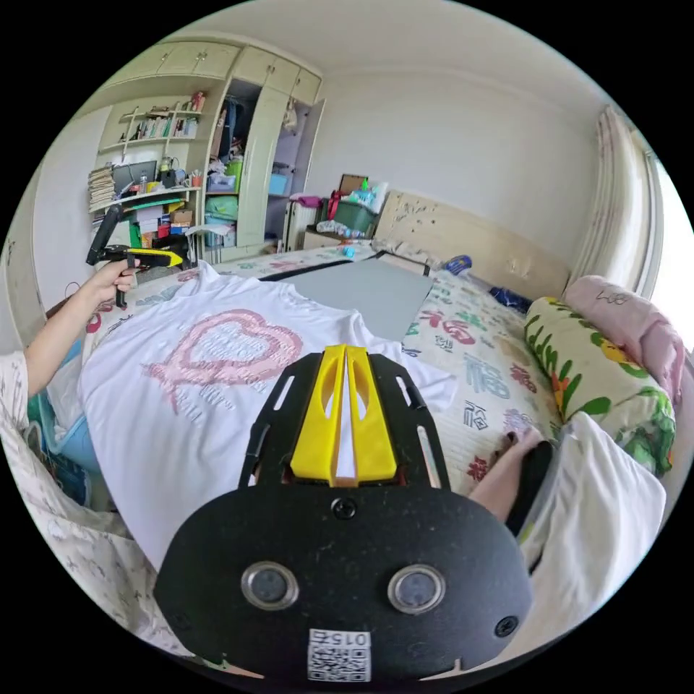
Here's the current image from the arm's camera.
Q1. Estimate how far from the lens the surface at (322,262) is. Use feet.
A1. 4 feet.

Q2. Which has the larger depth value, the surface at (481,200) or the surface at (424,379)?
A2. The surface at (481,200).

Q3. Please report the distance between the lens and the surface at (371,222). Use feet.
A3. 8 feet.

